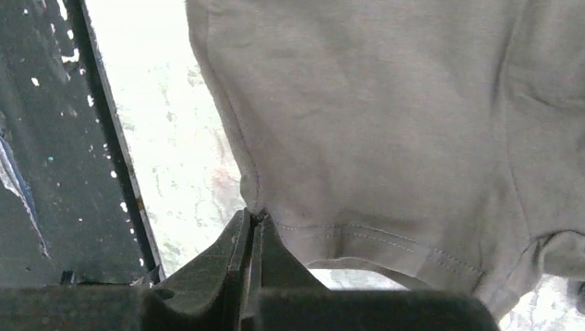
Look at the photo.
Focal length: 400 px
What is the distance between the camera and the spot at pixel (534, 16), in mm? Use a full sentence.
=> The spot at pixel (534, 16) is at a depth of 150 millimeters.
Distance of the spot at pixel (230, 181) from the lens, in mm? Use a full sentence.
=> The camera sees the spot at pixel (230, 181) at a depth of 204 millimeters.
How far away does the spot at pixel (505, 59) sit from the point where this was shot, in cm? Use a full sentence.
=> The depth of the spot at pixel (505, 59) is 15.8 centimeters.
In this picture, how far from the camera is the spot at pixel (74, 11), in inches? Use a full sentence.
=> From where the picture was taken, the spot at pixel (74, 11) is about 7.0 inches away.
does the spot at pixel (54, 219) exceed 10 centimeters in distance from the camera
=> yes
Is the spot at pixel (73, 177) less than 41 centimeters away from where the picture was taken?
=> yes
